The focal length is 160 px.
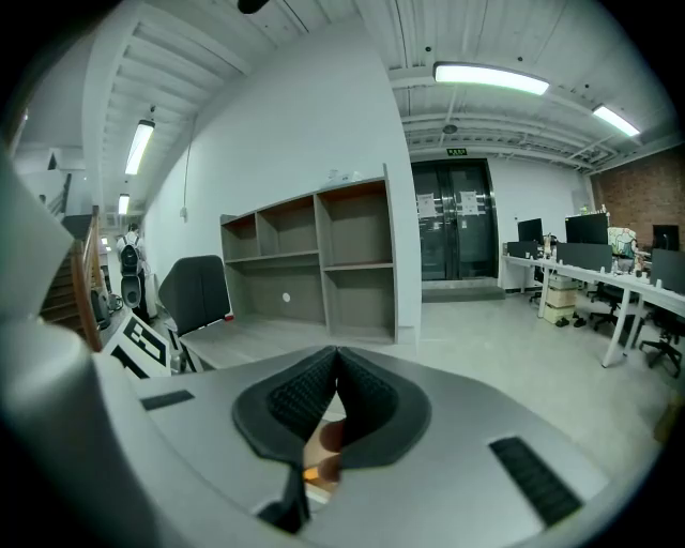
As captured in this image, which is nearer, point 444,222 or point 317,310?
point 317,310

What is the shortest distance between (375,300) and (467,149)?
3045 millimetres

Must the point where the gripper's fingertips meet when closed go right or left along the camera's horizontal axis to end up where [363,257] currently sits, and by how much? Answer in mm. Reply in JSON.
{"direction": "right", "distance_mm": 97}

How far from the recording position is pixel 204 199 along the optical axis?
3.366ft

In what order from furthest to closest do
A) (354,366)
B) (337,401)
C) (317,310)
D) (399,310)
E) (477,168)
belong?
1. (477,168)
2. (317,310)
3. (399,310)
4. (337,401)
5. (354,366)

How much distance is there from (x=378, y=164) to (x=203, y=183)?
1.403 meters

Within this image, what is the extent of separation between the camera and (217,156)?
91.3 centimetres

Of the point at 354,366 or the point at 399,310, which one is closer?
the point at 354,366

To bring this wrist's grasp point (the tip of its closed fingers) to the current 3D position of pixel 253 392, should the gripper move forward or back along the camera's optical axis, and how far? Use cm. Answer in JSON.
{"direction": "back", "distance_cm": 5.9}

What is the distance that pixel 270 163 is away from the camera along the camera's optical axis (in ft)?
2.439

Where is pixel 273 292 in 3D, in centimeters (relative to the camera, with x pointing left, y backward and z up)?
(37.0, -84.6, -12.6)

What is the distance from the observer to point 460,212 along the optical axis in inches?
103.68

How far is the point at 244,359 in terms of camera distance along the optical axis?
470 mm

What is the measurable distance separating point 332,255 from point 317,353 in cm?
57.8

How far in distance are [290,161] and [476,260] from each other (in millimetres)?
3551

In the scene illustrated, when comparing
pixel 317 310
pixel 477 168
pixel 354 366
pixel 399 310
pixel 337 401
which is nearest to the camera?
pixel 354 366

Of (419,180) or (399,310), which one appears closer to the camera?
(399,310)

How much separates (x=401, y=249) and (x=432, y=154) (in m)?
3.112

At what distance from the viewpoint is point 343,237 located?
2.163 ft

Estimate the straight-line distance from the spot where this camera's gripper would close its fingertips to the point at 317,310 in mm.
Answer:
677

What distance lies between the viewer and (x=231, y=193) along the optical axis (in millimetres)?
884

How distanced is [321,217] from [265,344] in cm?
53.7

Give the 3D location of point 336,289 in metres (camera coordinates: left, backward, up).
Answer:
(0.018, -0.688, -0.084)

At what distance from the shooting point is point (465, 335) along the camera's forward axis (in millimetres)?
1550

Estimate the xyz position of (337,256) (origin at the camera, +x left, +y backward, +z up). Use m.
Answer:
(0.014, -0.679, 0.058)

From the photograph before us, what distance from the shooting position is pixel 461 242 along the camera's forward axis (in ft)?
8.943

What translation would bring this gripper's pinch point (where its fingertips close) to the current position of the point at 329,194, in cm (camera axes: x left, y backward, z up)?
(3.6, -45.6, 33.2)
